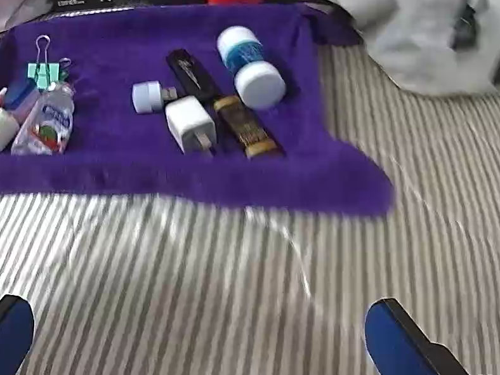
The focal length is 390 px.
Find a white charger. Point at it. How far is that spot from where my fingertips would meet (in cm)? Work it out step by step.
Where the fingertips would meet: at (203, 294), depth: about 12.9 cm
White charger: at (190, 123), depth: about 26.6 cm
Ahead = object depth - fingertip depth = 26.6 - 12.9 = 13.7 cm
Right of the fingertips: about -0.8 cm
Down from the fingertips: about -8.0 cm
Distance = sqrt(ahead^2 + right^2 + down^2) = sqrt(13.7^2 + (-0.8)^2 + (-8.0)^2) = 15.9 cm
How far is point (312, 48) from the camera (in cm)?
30.1
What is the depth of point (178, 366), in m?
0.20
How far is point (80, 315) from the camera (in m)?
0.22
